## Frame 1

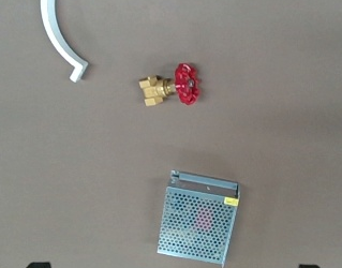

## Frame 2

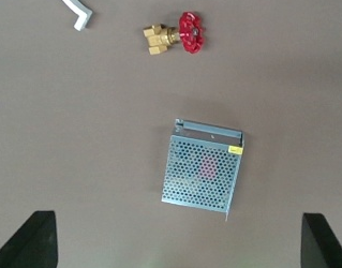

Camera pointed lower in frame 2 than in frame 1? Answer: yes
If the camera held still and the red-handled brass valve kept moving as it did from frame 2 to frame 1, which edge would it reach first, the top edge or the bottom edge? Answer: the bottom edge
